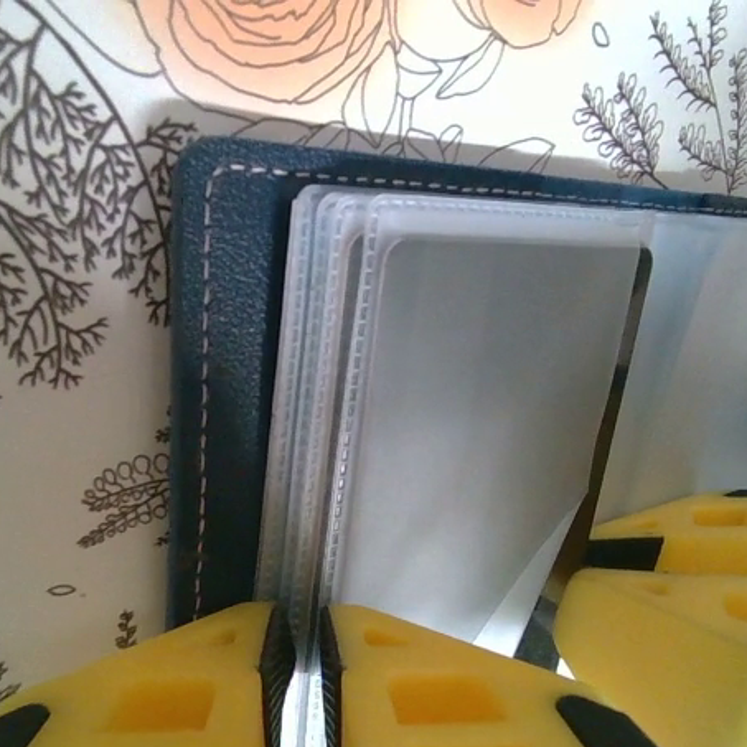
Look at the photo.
Alignment to the card holder at (228, 330), two components please: lateral and vertical.
left 1 cm / up 5 cm
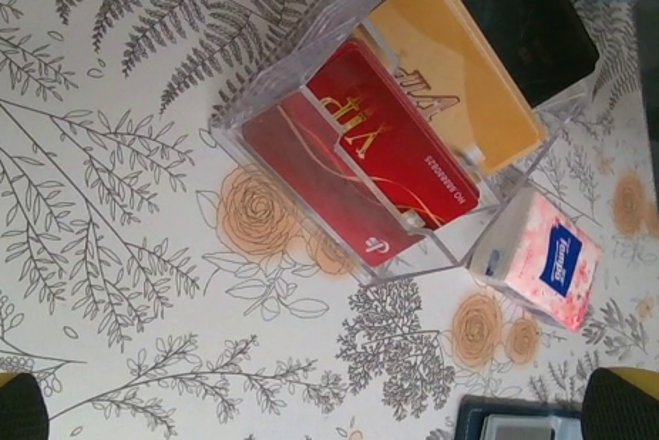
Alignment to the orange credit card at (454, 86), two components please: lateral and vertical.
right 6 cm / up 2 cm
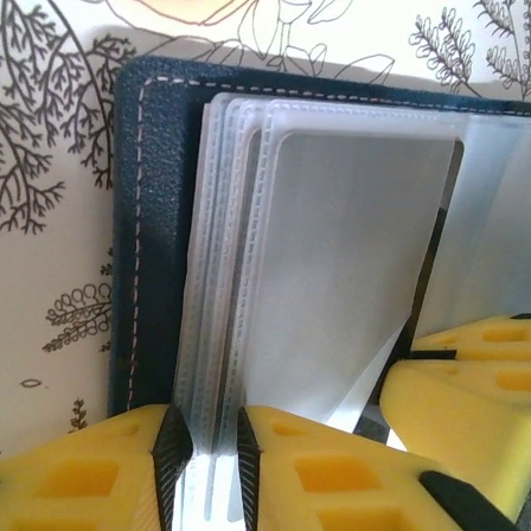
Alignment to the card holder at (152, 209), two components please: lateral and vertical.
left 1 cm / up 5 cm
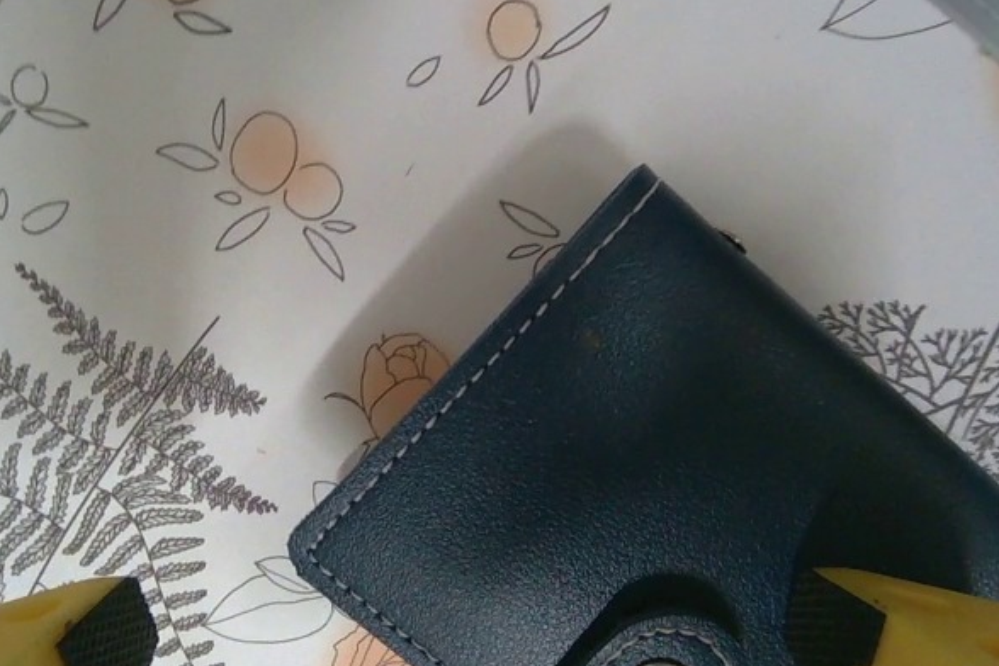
Alignment to the card holder at (663, 403), two components please: lateral and vertical.
right 3 cm / up 3 cm
